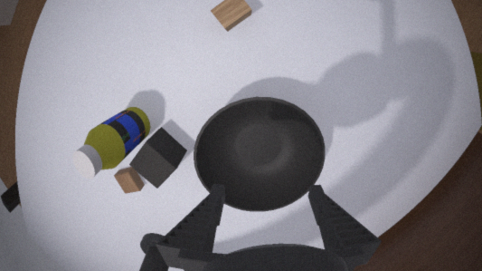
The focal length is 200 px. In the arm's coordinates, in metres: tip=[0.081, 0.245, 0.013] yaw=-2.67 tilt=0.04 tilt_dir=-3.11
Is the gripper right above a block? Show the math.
Block: pixel (158, 158)
Where the gripper would land: (259, 133)
Gap right in the image: about -0.113 m
Gap up in the image: about -0.013 m
Image right, in the arm's axes = (cos(yaw), sin(yaw)) = (cos(-2.67), sin(-2.67)) = (-0.891, -0.454)
Image up, in the arm's axes = (-sin(yaw), cos(yaw)) = (0.454, -0.891)
Move = gap right * image right + gap up * image up = -0.113 * (-0.891, -0.454) + (-0.013) * (0.454, -0.891) = (0.095, 0.063) m
Target = tip + move = (0.081, 0.245) + (0.095, 0.063) = (0.176, 0.308) m
Length of the move = sqrt(0.095^2 + 0.063^2) = 0.114 m
Lined up (within 0.02 m)? 0.114 >= 0.02, so no
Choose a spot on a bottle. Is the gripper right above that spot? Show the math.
Bottle: pixel (111, 141)
Where the gripper would land: (259, 133)
Gap right in the image: about -0.147 m
Gap up in the image: about 0.021 m, ignoring height (the point only appears below the landing spot because of the viewpoint)
Image right, in the arm's axes = (cos(yaw), sin(yaw)) = (cos(-2.67), sin(-2.67)) = (-0.891, -0.454)
Image up, in the arm's axes = (-sin(yaw), cos(yaw)) = (0.454, -0.891)
Move = gap right * image right + gap up * image up = -0.147 * (-0.891, -0.454) + 0.021 * (0.454, -0.891) = (0.141, 0.048) m
Target = tip + move = (0.081, 0.245) + (0.141, 0.048) = (0.222, 0.293) m
Length of the move = sqrt(0.141^2 + 0.048^2) = 0.149 m
Lined up (within 0.02 m)? 0.149 >= 0.02, so no
